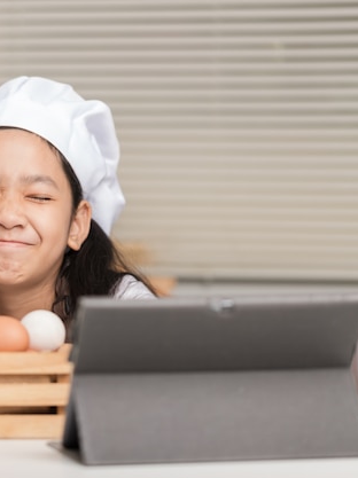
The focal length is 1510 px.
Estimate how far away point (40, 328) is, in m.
1.409
